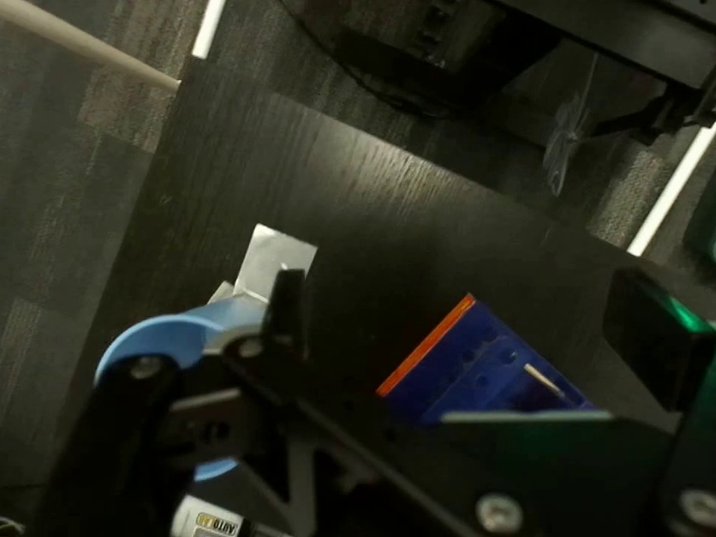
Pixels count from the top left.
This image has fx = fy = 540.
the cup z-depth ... 30.0 centimeters
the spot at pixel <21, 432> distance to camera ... 149.3 centimeters
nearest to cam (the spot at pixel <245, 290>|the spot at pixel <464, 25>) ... The spot at pixel <245, 290>
